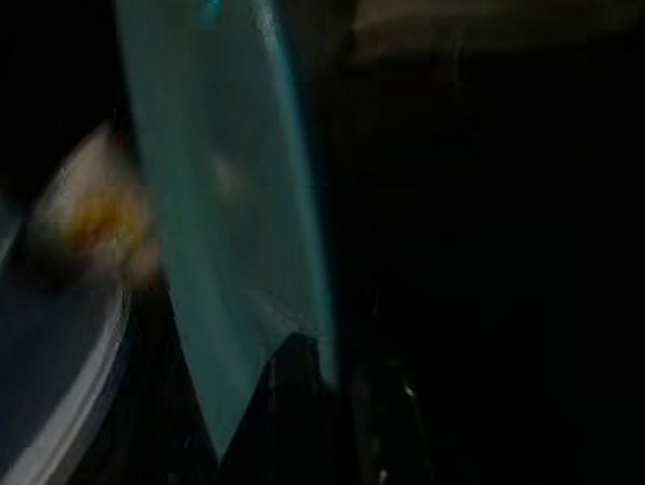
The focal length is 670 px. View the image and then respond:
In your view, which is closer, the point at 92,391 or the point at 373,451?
the point at 373,451

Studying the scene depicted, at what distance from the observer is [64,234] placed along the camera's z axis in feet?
1.510

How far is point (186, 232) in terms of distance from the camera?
20.6 centimetres

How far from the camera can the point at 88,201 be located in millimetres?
448

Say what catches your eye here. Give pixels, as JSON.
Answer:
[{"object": "teal plate", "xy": [214, 198]}]

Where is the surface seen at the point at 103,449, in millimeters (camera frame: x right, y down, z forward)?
(-123, 117, 362)

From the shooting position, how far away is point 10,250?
1.214 ft

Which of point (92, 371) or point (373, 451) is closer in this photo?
point (373, 451)

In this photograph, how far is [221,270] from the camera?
19.0 cm

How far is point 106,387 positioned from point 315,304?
12.93 inches

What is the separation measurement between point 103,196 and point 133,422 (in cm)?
16.5

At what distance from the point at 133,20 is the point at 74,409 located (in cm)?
25.5

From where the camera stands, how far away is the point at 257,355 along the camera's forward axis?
0.567ft

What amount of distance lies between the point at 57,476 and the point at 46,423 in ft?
0.125

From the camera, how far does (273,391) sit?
8.3cm

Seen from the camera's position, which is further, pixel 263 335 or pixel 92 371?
pixel 92 371

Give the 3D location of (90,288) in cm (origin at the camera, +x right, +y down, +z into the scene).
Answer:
(-16.8, 3.3, 47.1)

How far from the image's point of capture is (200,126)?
0.188 metres
